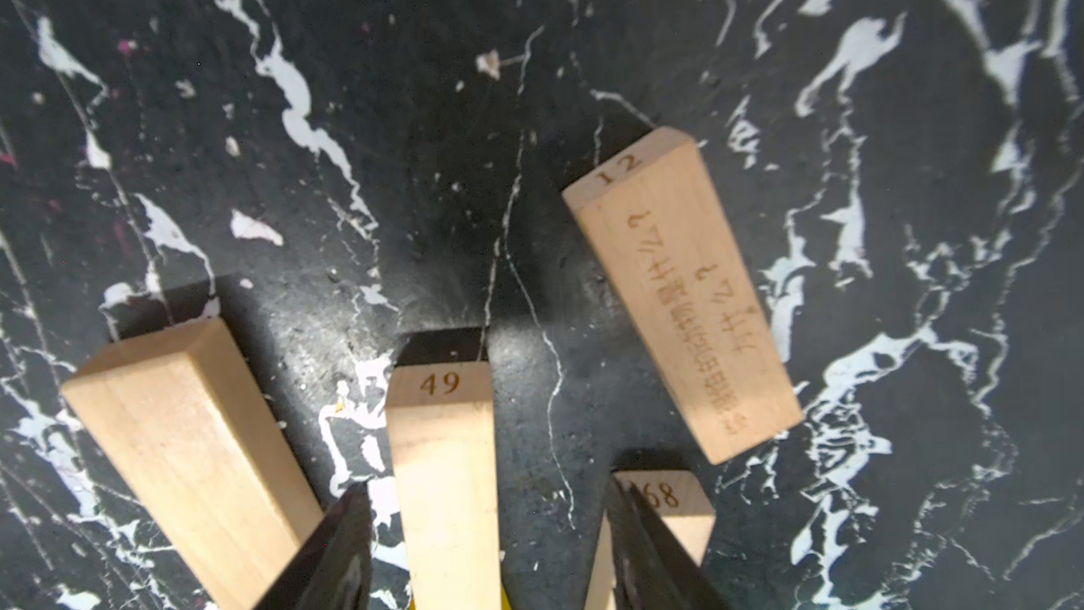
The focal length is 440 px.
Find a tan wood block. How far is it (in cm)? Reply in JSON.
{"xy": [643, 206], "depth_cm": 8.5}
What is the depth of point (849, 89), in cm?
9.4
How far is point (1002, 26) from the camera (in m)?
0.091
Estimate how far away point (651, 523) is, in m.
0.080
